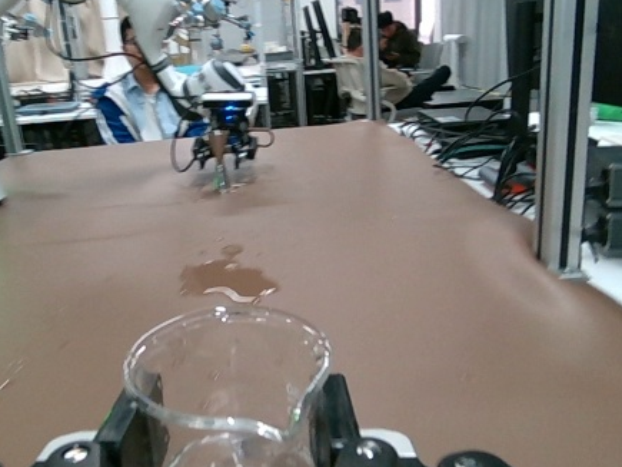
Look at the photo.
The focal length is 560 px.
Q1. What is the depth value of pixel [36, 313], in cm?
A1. Pixel [36, 313] sits about 66.0 cm away.

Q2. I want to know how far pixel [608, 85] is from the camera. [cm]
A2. Roughly 99.9 cm.

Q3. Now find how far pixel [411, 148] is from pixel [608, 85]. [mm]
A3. It's about 482 mm.

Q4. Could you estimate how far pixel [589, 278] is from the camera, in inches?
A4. About 25.8 in from the camera.

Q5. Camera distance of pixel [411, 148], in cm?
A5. 138.8 cm or so.

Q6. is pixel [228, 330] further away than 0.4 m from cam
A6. no

